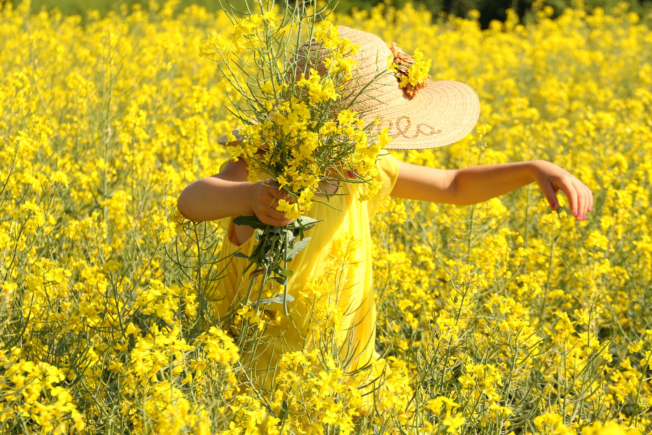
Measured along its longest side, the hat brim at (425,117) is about 0.48 meters.
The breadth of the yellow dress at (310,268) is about 0.33 meters.
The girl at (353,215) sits 1.61 meters from the camera.
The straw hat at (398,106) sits 1.50 meters from the camera.
